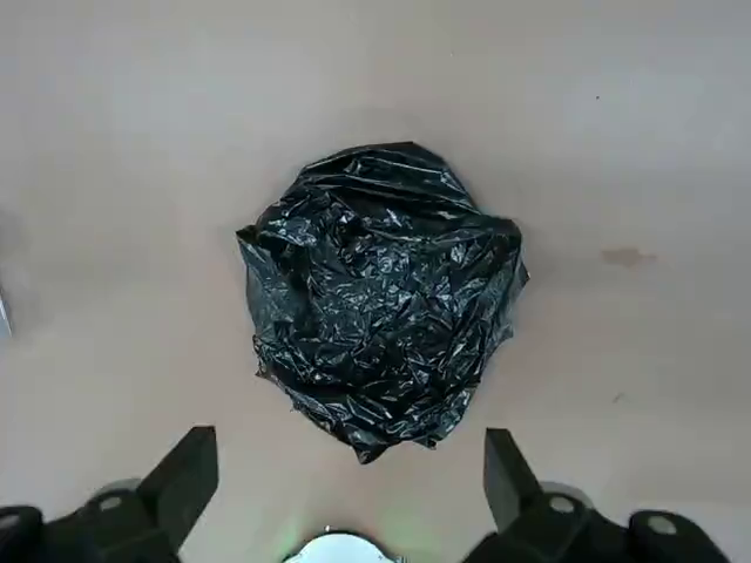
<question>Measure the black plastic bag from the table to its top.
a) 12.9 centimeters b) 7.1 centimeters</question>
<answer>b</answer>
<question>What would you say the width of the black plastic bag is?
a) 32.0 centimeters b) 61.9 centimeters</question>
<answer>a</answer>
